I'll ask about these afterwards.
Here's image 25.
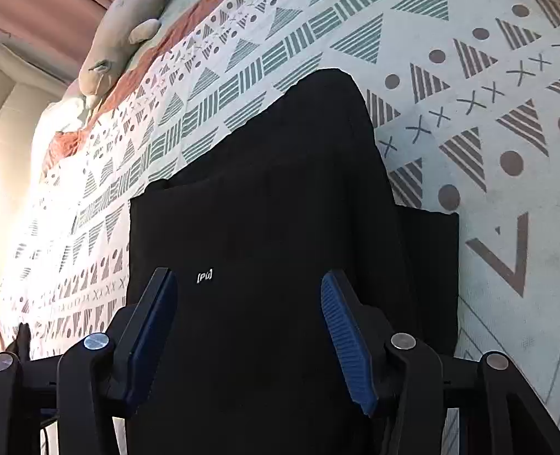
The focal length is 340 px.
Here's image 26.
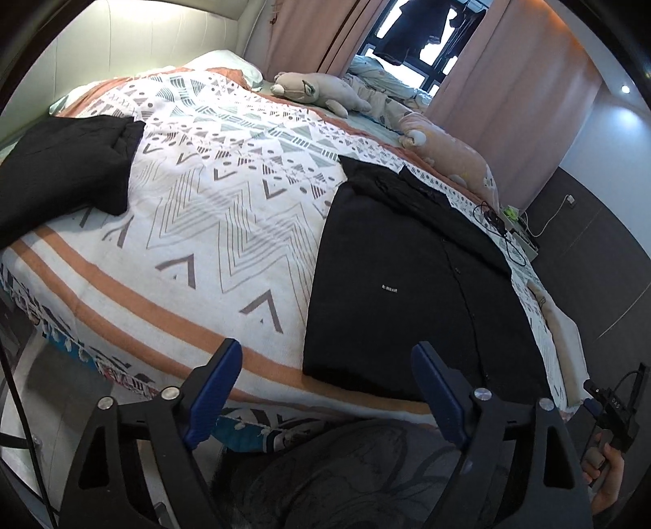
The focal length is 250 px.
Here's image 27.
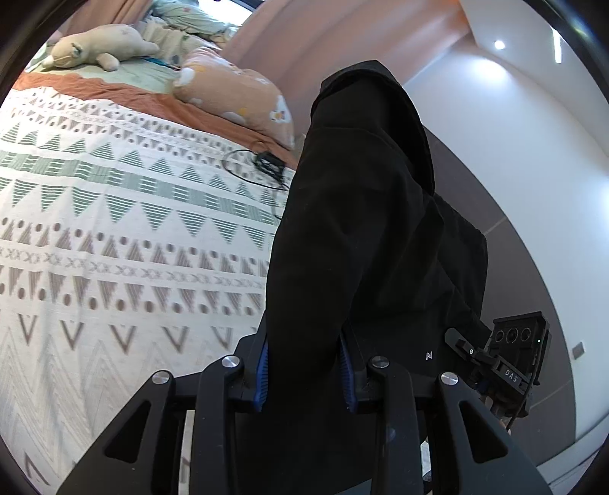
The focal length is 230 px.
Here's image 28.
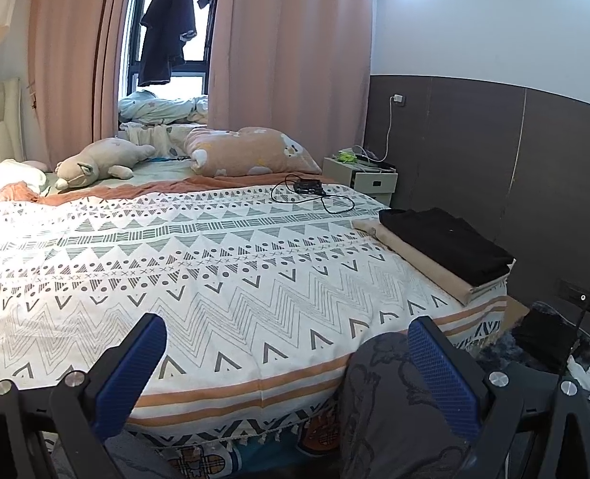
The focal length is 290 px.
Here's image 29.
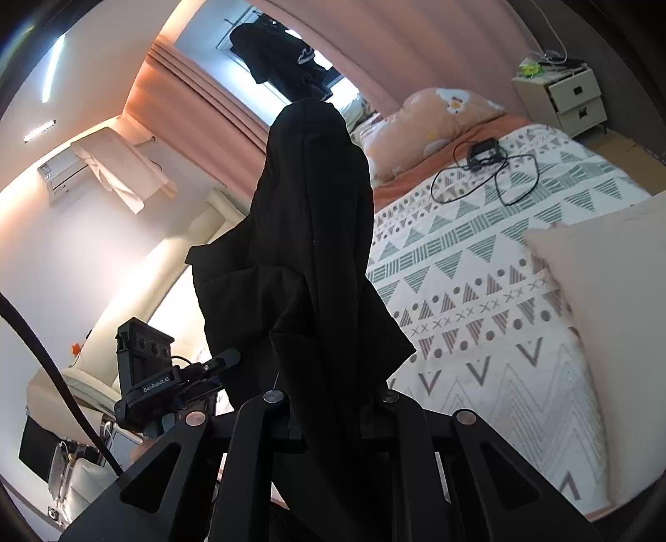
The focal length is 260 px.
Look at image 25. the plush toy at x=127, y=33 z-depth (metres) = 1.009
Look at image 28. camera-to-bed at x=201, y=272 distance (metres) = 0.603
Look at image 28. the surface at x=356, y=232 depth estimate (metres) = 0.871
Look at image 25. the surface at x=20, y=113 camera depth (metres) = 1.298
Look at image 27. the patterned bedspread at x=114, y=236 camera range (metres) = 0.294
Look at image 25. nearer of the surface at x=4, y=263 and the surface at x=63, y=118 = surface at x=4, y=263
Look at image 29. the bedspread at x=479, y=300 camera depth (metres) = 0.422
